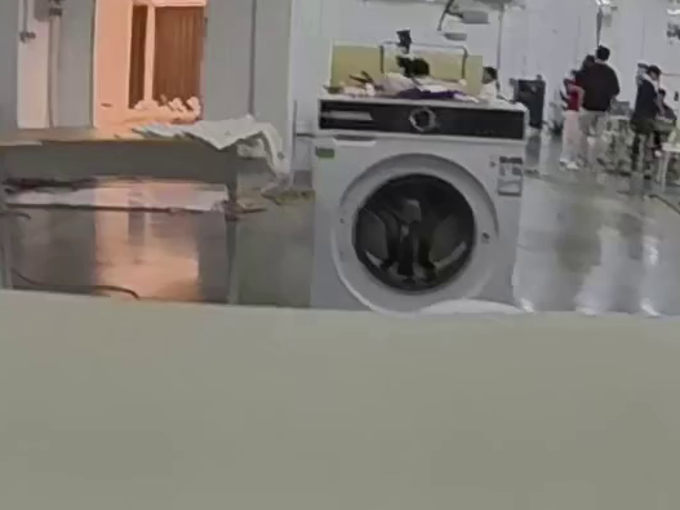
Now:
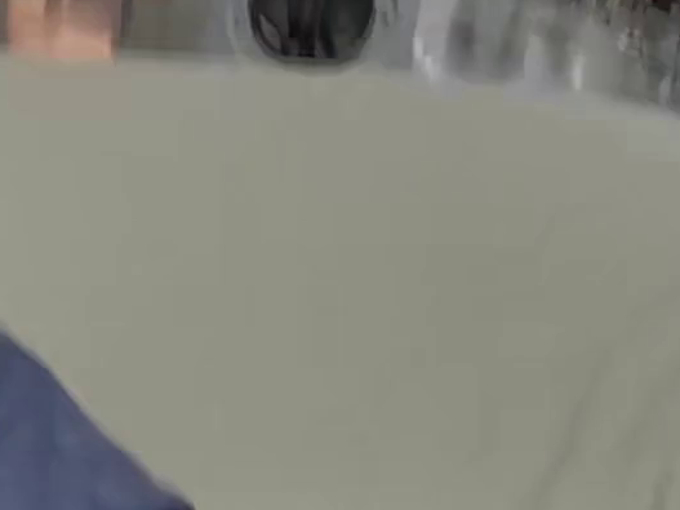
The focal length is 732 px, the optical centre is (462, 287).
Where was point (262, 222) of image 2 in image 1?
[466, 494]
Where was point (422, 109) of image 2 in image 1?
[571, 348]
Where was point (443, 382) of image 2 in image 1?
out of view
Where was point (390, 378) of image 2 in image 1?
out of view
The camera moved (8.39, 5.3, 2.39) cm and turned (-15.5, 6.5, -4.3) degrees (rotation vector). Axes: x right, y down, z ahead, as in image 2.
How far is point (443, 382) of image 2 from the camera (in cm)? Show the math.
Same point in image 1: out of view, so can't triangulate
Depth by eye ≈ 41.0 cm
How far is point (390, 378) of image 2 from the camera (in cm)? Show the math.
Same point in image 1: out of view, so can't triangulate
Depth by eye ≈ 40.4 cm
